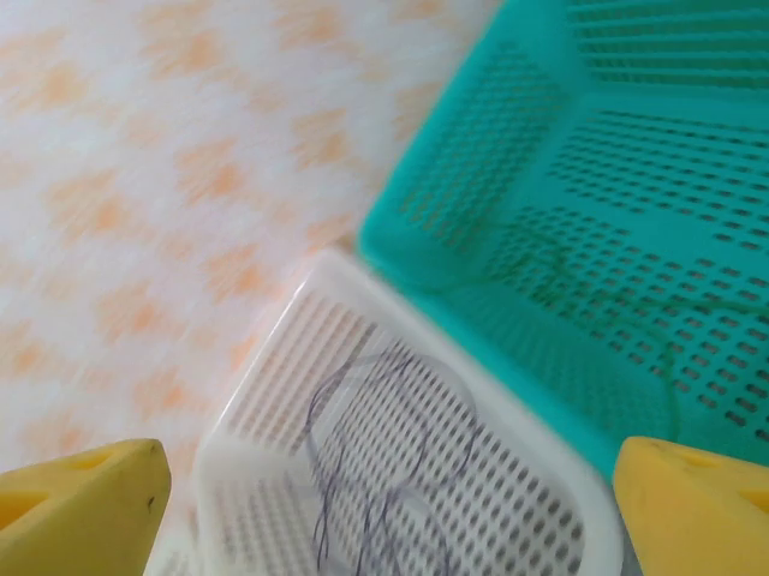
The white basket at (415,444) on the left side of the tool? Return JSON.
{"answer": false}
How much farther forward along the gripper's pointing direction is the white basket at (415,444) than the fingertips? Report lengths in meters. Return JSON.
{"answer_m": 0.22}
